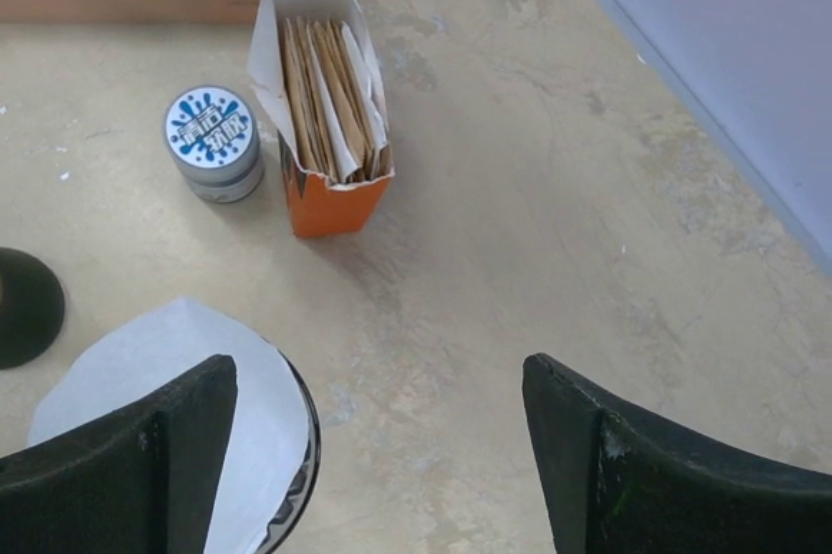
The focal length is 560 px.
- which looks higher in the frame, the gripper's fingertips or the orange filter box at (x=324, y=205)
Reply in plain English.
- The orange filter box at (x=324, y=205) is higher in the frame.
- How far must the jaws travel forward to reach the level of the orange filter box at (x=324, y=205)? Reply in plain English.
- About 20.6 centimetres.
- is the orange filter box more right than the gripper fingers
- nope
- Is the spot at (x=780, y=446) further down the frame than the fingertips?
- Yep.
